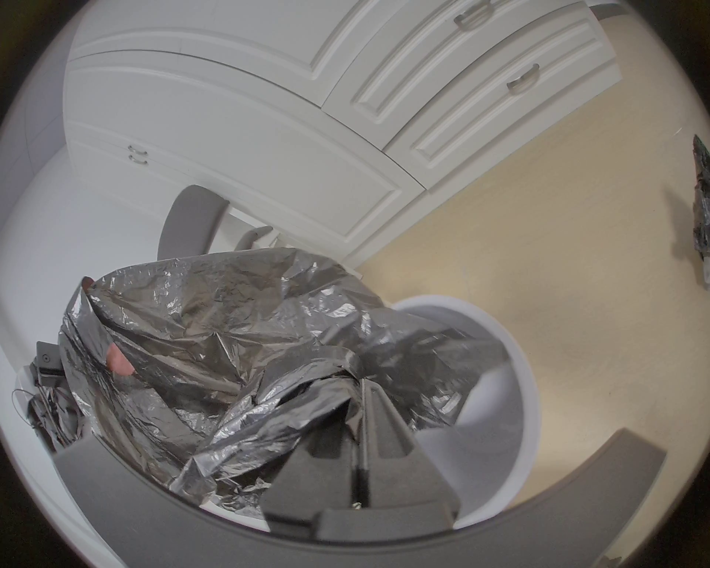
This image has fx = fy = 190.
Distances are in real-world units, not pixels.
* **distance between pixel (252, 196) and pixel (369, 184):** 0.403 metres
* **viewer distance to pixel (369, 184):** 0.522 metres
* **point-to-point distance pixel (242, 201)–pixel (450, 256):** 0.699 metres
